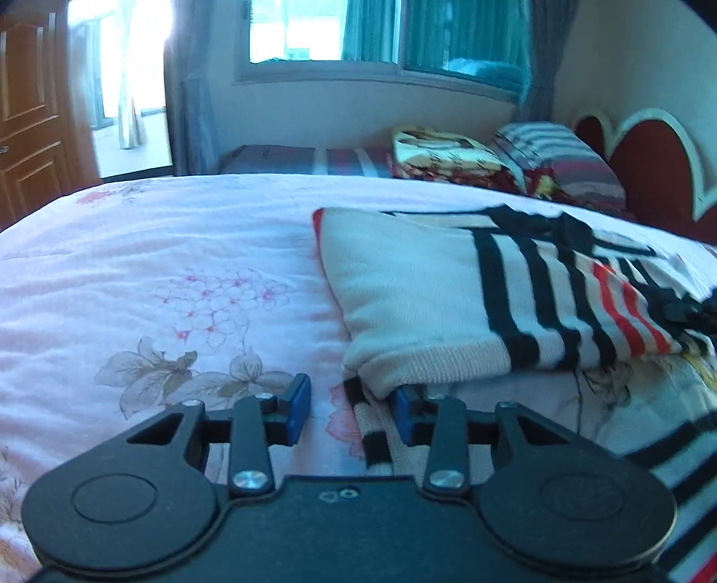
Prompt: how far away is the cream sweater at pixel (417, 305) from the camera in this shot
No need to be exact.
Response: roughly 181 mm

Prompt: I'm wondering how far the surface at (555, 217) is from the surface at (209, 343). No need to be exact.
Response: roughly 414 mm

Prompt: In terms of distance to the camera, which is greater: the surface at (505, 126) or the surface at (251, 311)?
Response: the surface at (505, 126)

